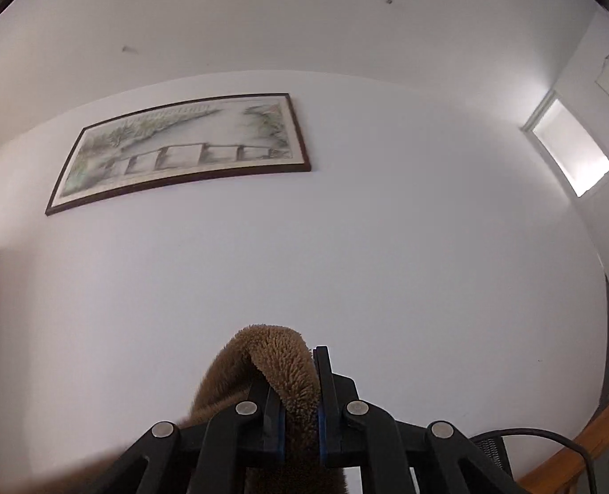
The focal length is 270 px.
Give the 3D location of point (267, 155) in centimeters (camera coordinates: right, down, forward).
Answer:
(-15.3, -38.3, 110.5)

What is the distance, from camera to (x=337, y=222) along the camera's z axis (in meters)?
0.957

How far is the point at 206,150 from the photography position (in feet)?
3.560

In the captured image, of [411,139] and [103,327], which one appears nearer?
[103,327]

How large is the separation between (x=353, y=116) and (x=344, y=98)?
0.202 meters

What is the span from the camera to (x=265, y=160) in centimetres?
108.7

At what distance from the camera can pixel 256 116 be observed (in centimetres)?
124.4

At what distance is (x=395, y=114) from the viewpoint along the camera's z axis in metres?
1.442

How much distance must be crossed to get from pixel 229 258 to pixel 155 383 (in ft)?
1.435

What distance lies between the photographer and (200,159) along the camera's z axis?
1.054 meters

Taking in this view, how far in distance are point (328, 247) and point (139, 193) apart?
0.750 m

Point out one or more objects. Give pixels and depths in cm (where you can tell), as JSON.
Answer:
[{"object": "brown fuzzy garment", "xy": [280, 361]}, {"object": "window", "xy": [574, 147]}, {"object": "wooden bench", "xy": [601, 432]}, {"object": "framed painting", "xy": [183, 147], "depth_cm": 108.6}, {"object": "black cable", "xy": [565, 440]}]

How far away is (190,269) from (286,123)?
842 millimetres

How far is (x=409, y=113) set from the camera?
1483mm

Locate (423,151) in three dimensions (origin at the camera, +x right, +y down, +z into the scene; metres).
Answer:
(0.609, -0.508, 1.286)

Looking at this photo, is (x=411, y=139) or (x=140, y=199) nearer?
(x=140, y=199)

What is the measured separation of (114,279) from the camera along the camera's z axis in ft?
2.418

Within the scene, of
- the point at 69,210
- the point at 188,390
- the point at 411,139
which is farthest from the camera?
the point at 411,139
